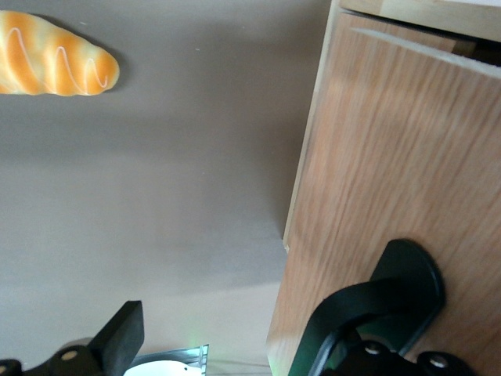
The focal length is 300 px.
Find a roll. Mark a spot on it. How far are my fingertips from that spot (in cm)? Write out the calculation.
Where the fingertips would meet: at (230, 289), depth: about 16.3 cm
Roll: at (51, 55), depth: about 23.8 cm
Forward = object depth - fingertip depth = 23.8 - 16.3 = 7.5 cm
Right of the fingertips: about -14.7 cm
Down from the fingertips: about -16.1 cm
Straight-line distance = sqrt(forward^2 + right^2 + down^2) = sqrt(7.5^2 + (-14.7)^2 + (-16.1)^2) = 23.1 cm
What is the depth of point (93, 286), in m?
0.438
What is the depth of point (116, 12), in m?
0.258
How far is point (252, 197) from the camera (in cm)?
41.1
